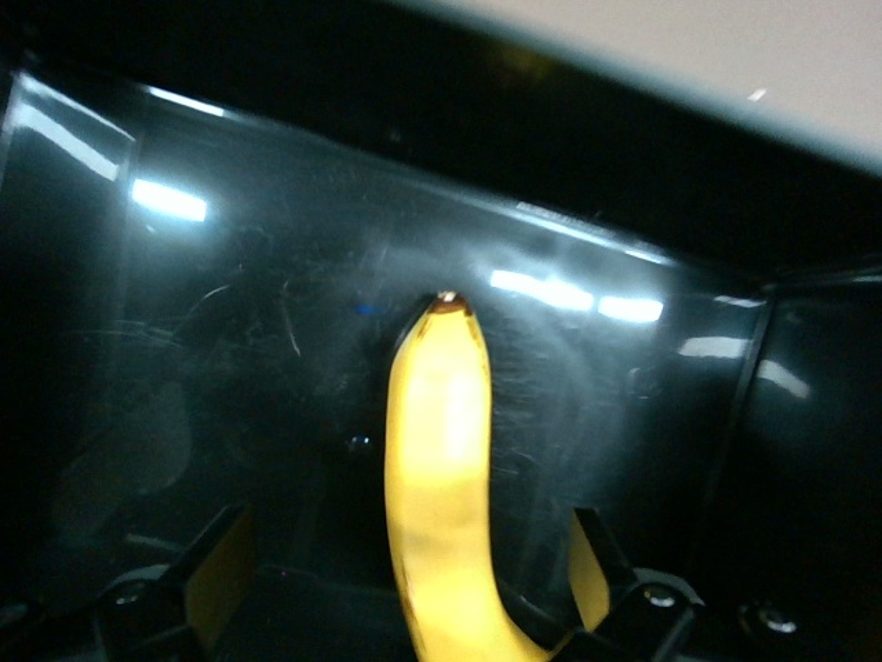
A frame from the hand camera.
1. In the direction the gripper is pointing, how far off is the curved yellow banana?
About 0.017 meters along the axis.
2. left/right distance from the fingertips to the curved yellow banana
Approximately 0.008 meters to the right.
